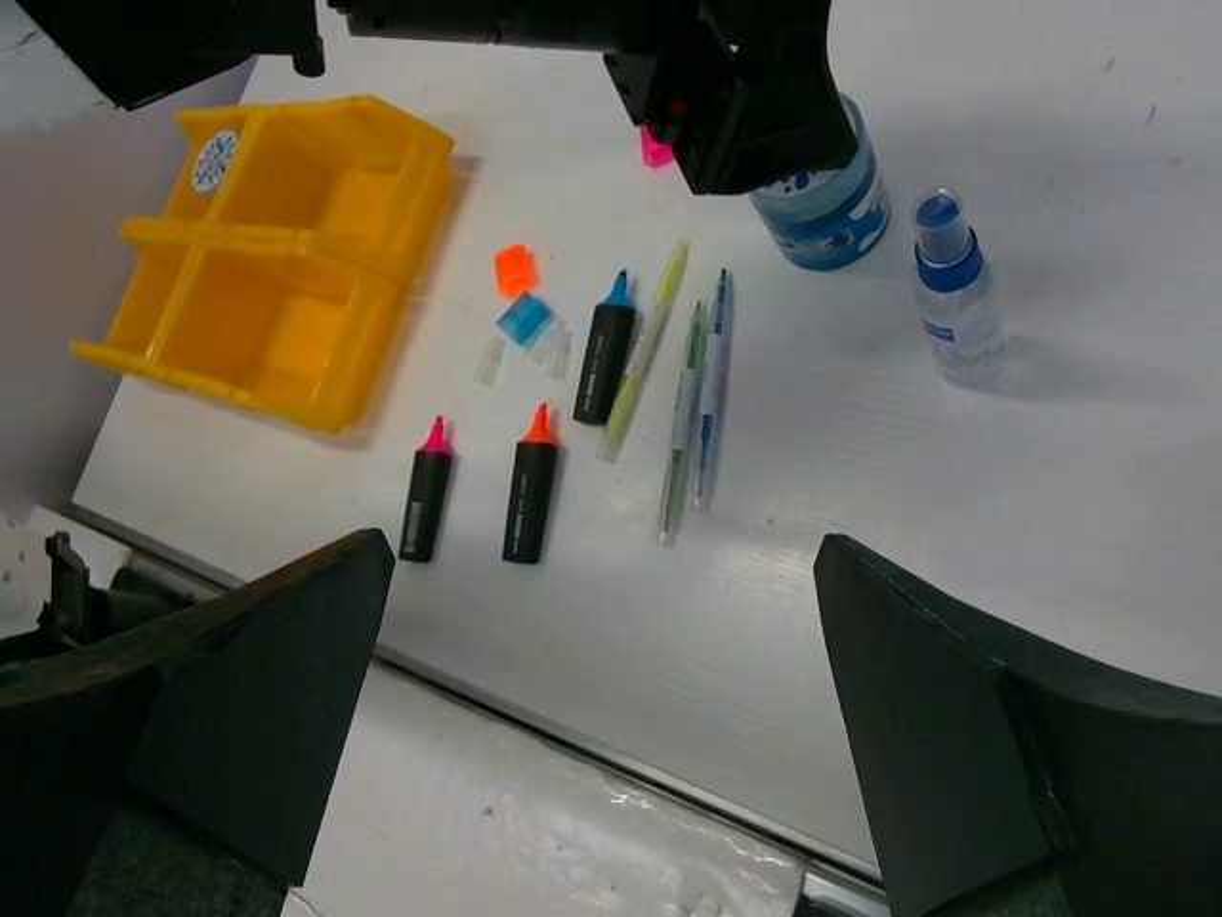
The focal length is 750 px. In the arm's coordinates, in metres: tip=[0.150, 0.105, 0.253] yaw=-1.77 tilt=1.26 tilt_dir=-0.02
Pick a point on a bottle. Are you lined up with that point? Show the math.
Bottle: pixel (961, 319)
Going straight down, the gripper lands at: (869, 645)
Gap right in the image ≈ 0.065 m
Gap up in the image ≈ 0.118 m
Image right, in the arm's axes = (cos(yaw), sin(yaw)) = (cos(-1.77), sin(-1.77)) = (-0.198, -0.980)
Image up, in the arm's axes = (-sin(yaw), cos(yaw)) = (0.980, -0.198)
Move = gap right × image right + gap up × image up = 0.065 × (-0.198, -0.980) + 0.118 × (0.980, -0.198) = (0.103, -0.087) m
Goal = tip + move = (0.150, 0.105) + (0.103, -0.087) = (0.253, 0.018) m
Distance to move = √(0.103² + (-0.087)²) = 0.135 m
Lined up (within 0.02 m)? 0.135 ≥ 0.02, so no
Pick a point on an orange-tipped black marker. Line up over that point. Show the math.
Orange-tipped black marker: pixel (537, 457)
Going straight down, the gripper lands at: (869, 645)
Gap right in the image ≈ -0.180 m
Gap up in the image ≈ 0.117 m
Image right, in the arm's axes = (cos(yaw), sin(yaw)) = (cos(-1.77), sin(-1.77)) = (-0.198, -0.980)
Image up, in the arm's axes = (-sin(yaw), cos(yaw)) = (0.980, -0.198)
Move = gap right × image right + gap up × image up = -0.180 × (-0.198, -0.980) + 0.117 × (0.980, -0.198) = (0.150, 0.153) m
Goal = tip + move = (0.150, 0.105) + (0.150, 0.153) = (0.300, 0.258) m
Distance to move = √(0.150² + 0.153²) = 0.214 m
Lined up before the move (within 0.02 m)? 0.214 ≥ 0.02, so no
